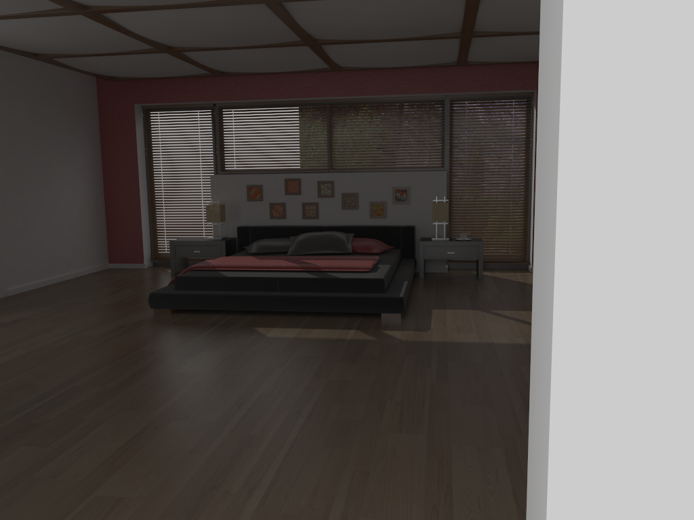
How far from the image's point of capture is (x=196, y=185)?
7.79 meters

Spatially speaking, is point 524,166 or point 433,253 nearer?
point 433,253

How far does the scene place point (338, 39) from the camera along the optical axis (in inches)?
214

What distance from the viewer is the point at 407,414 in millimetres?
2909

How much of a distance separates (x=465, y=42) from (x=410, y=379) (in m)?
3.50

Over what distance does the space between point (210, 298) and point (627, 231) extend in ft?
14.8

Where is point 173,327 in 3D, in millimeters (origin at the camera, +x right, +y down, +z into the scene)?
(-1355, 528, 4702)

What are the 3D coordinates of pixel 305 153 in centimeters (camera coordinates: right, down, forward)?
(-52, -135, 758)

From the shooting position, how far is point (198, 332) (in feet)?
14.8

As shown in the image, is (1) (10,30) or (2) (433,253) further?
(2) (433,253)

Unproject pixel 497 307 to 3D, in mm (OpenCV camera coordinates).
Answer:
(1313, 416, 5232)

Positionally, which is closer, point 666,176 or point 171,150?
point 666,176

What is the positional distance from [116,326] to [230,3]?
2.60 meters

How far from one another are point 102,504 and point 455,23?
4.25 meters

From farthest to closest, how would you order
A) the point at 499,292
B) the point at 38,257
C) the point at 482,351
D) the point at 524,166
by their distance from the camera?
the point at 524,166 → the point at 38,257 → the point at 499,292 → the point at 482,351

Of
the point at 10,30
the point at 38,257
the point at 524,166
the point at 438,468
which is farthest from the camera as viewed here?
the point at 524,166

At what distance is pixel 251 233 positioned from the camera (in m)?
7.29

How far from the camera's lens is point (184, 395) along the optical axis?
3208mm

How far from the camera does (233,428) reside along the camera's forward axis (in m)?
2.77

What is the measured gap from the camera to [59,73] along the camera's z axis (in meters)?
6.91

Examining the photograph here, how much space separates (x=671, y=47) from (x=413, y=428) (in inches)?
87.2

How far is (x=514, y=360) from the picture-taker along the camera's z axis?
3734 mm

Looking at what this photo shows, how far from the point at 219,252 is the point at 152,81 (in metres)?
2.36
